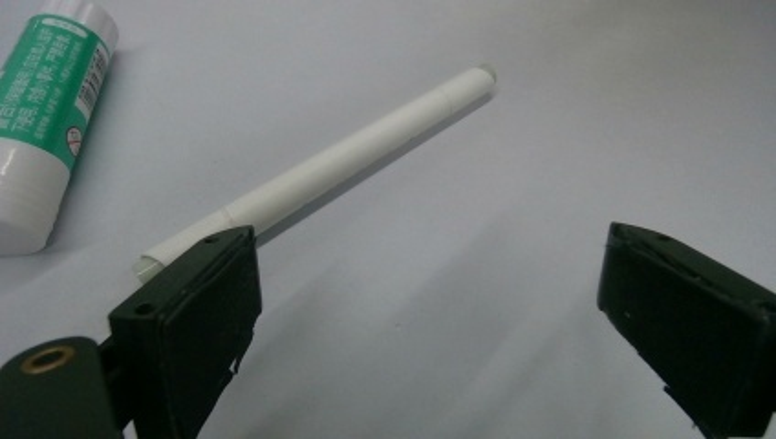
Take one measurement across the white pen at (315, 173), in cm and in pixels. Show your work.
True span ≈ 1.2 cm
Edge pixels: (307, 159), (325, 191)
Span in the image = √((325 - 307)² + (191 - 159)²) = 37 px
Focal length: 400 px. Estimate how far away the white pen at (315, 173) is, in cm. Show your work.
Distance from the camera = focal length · true span / span in the image = 400 · 1.2 / 37 = 13.0 cm
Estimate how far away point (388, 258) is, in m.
0.130
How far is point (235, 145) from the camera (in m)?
0.148
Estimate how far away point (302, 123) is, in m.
0.155
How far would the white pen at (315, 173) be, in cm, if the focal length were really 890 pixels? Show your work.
Distance from the camera = focal length · true span / span in the image = 890 · 1.2 / 37 = 28.9 cm
